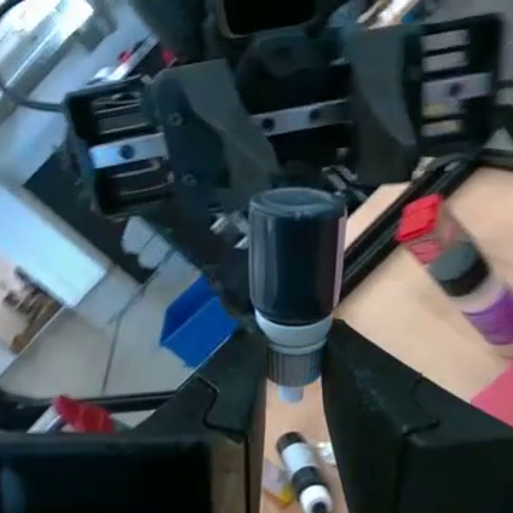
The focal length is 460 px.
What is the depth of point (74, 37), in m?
4.479
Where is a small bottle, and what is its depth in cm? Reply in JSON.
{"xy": [433, 235], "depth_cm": 50.4}
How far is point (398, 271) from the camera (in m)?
0.627
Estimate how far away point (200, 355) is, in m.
2.402
